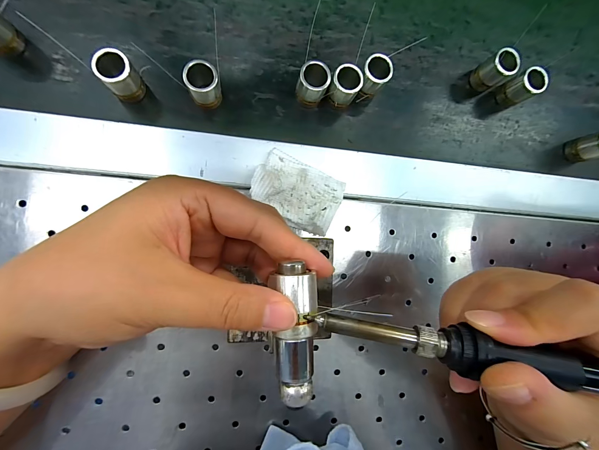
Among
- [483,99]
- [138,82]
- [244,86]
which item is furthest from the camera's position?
[483,99]

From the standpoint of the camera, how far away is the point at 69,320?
0.346 ft

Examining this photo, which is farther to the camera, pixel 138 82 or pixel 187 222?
pixel 138 82

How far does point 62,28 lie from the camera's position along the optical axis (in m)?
0.210

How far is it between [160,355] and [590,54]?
1.607ft

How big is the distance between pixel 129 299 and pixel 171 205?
1.60 inches

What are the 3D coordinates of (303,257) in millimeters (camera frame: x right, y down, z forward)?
(2, 16, 143)

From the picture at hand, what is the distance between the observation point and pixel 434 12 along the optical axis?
25.9 centimetres

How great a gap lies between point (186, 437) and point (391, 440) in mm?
167

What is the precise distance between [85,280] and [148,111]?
0.561 ft

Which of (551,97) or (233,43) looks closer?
(233,43)

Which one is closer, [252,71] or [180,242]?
[180,242]

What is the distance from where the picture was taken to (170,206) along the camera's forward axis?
12.3 centimetres

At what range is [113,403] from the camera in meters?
0.207

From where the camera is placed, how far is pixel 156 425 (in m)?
0.211

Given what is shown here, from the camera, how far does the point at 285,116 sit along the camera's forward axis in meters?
0.233

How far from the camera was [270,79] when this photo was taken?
0.233 metres

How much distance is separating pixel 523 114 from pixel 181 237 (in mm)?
322

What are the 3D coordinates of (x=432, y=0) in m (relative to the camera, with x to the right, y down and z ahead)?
(0.121, -0.204, 0.258)

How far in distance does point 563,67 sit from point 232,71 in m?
0.324

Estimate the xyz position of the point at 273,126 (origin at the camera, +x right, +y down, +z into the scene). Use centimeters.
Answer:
(-2.1, -8.1, 23.3)

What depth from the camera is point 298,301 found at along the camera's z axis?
13.5 cm

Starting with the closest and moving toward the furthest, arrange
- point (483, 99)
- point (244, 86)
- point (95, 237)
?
point (95, 237)
point (244, 86)
point (483, 99)
